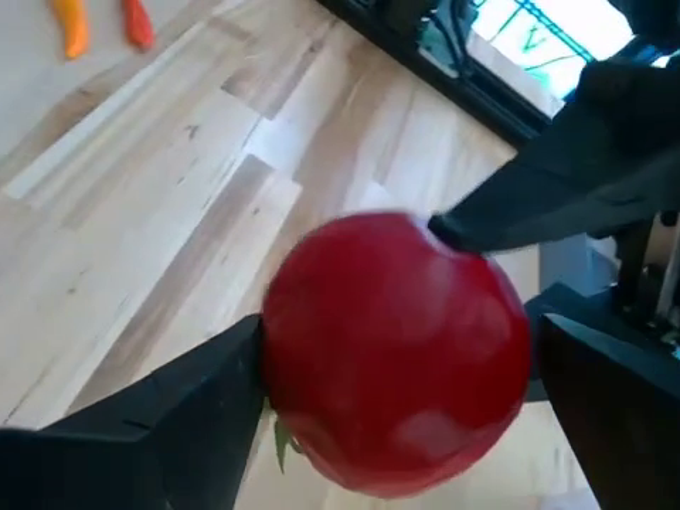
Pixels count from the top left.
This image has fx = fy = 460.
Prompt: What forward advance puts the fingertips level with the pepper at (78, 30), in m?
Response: 0.223 m

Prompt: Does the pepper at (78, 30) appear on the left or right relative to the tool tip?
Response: left

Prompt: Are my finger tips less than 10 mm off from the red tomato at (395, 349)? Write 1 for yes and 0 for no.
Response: 0

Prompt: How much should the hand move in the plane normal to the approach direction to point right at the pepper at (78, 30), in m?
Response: left 0.194 m, then up 0.089 m

